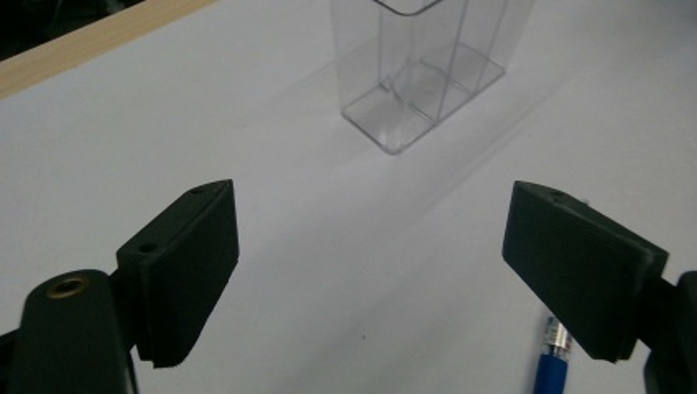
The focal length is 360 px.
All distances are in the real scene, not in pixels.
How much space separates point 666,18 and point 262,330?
15.95 inches

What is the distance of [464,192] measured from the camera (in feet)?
0.726

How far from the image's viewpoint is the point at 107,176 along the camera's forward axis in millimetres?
243

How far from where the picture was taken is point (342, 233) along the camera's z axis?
212mm

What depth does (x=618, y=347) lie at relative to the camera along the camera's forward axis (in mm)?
70

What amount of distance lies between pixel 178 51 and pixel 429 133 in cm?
23.0

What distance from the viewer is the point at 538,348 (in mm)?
174

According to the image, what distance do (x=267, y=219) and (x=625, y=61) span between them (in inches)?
11.79

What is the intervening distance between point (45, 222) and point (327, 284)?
188 millimetres

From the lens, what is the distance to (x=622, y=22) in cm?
30.3

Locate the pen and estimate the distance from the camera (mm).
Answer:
[553, 370], 166 mm

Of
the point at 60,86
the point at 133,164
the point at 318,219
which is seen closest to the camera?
the point at 318,219

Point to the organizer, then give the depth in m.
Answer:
[423,74], 0.199 m

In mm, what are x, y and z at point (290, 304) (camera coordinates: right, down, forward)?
(-31, 58, 192)

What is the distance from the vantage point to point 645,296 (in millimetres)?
66

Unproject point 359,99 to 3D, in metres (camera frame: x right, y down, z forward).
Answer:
(0.008, -0.064, 0.234)

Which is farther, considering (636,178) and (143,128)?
(143,128)

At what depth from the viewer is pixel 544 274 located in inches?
3.47

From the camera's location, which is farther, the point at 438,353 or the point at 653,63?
the point at 653,63
